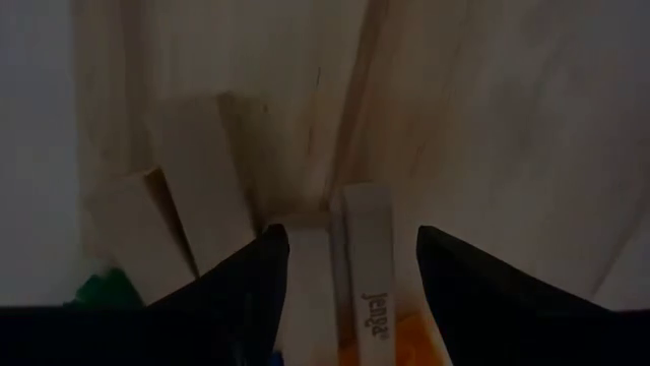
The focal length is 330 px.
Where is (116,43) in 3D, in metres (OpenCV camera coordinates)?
(-0.072, -0.049, 0.112)

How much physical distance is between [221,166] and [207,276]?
0.053m

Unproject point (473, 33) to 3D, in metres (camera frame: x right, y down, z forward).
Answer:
(0.052, -0.054, 0.115)

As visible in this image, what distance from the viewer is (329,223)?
0.408ft

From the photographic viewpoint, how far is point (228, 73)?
0.117 meters

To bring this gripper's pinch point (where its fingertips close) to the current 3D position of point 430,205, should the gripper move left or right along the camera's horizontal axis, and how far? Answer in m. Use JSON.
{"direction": "right", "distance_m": 0.033}

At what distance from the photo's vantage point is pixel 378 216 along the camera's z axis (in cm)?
11.3

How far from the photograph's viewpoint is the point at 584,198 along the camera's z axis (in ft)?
0.463

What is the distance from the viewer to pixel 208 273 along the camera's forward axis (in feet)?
0.231

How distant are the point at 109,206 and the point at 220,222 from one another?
0.133 ft

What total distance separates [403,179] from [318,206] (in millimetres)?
37

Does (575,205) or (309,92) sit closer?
(309,92)

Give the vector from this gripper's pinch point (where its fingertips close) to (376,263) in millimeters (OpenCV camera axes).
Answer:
(8, 9, 9)

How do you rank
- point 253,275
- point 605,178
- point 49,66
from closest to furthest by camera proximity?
1. point 253,275
2. point 49,66
3. point 605,178

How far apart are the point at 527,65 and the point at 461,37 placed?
28mm

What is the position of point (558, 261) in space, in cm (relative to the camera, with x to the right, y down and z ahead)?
(10.8, 3.5, 15.2)

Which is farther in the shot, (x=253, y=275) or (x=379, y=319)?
(x=379, y=319)

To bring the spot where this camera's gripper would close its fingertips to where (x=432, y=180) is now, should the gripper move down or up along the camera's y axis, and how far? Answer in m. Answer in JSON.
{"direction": "up", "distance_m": 0.022}

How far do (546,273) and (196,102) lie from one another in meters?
0.169

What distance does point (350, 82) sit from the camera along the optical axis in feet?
0.393

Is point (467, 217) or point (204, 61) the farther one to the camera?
point (467, 217)

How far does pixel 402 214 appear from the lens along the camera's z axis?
0.140 m

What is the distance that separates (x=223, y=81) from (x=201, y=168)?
0.032 metres

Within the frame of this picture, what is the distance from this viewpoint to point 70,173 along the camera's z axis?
4.99 inches

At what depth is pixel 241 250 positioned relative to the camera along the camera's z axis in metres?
0.084

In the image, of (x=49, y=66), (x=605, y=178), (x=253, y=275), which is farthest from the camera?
(x=605, y=178)

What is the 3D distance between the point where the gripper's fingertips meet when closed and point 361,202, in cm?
1.4
